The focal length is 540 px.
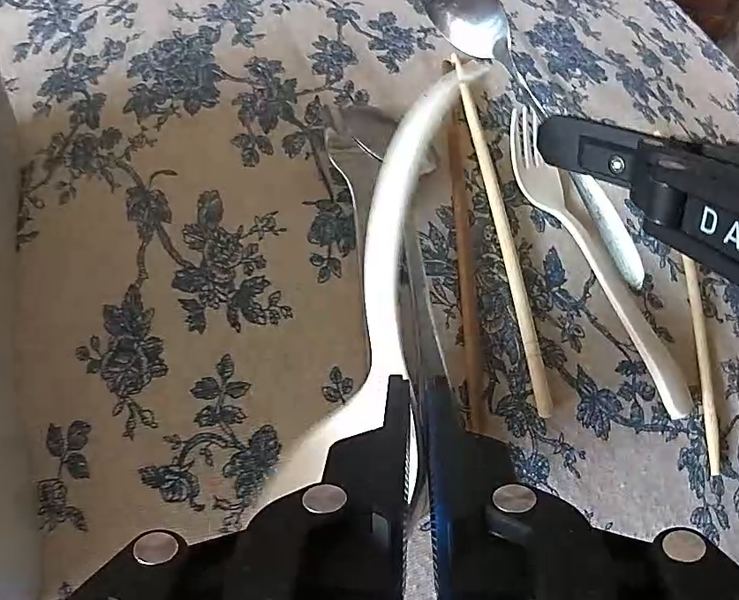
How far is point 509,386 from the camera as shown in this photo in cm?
18.6

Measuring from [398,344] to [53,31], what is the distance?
26.1cm

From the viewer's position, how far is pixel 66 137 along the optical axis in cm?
20.4

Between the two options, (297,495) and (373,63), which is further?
(373,63)

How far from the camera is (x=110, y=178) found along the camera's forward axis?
199mm

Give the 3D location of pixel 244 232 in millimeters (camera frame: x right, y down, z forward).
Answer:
(-47, -25, 198)

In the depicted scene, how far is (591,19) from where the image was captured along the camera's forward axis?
328mm

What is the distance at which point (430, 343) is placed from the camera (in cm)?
18.6

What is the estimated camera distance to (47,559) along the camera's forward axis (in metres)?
0.131

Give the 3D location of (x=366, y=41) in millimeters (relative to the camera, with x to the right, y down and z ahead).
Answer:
(-3, -136, 265)

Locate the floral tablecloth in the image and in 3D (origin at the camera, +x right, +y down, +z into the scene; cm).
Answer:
(207, 11), at (-9.3, -15.6, 25.9)

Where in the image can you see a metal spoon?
[471, 13]

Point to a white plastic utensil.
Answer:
(387,204)

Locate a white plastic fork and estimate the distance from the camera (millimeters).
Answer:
(599,261), 217 millimeters

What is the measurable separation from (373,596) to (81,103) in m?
0.237

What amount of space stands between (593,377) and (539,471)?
0.045 m

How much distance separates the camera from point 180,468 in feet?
0.508

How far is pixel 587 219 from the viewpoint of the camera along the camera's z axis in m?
0.231

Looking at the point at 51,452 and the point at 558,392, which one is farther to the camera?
the point at 558,392

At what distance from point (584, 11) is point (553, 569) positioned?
1.272 ft

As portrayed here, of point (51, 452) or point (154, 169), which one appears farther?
point (154, 169)
